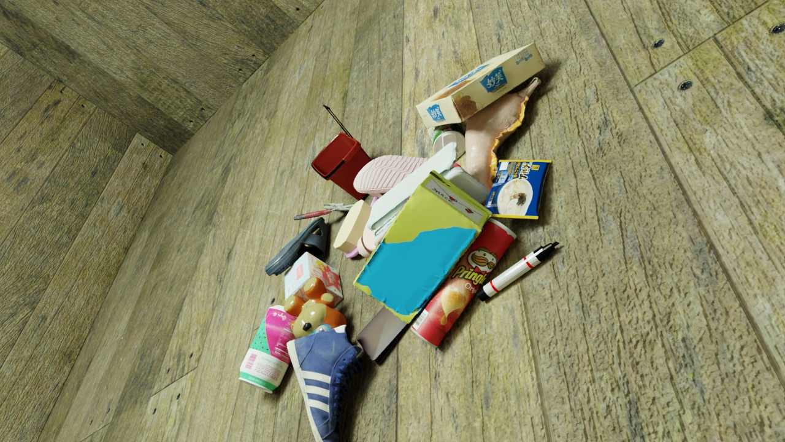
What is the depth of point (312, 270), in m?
1.148
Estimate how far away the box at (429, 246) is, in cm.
89.7
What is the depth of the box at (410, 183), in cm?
97.1
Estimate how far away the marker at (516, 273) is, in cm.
83.6
